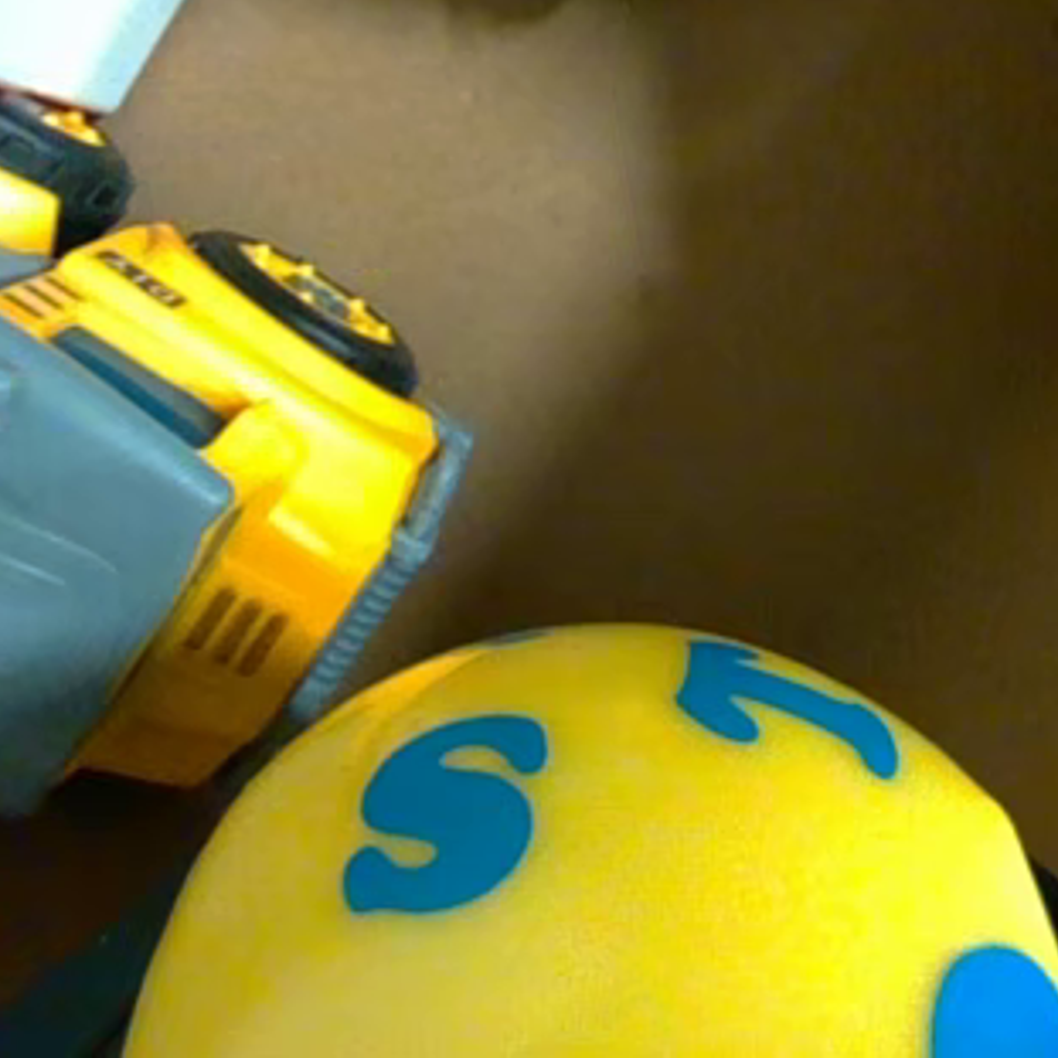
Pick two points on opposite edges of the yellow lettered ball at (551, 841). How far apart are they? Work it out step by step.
Physical span ≈ 5.3 cm
Endpoints: (212, 841), (1015, 841)
Span in pixels = 1015 - 212 = 803 px
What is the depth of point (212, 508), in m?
0.10
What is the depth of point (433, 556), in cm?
16.6
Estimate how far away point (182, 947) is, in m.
0.06
